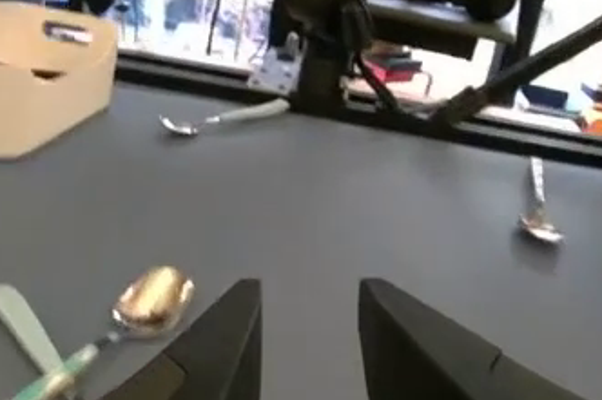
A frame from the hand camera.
Question: To move the spoon located at [149, 308] farther from the middle of the picture, which way would it have to go, right or left?
Answer: left

Question: To slip past the spoon located at [149, 308] without contact, should the gripper travel along the right or left part of the frame?
Answer: right

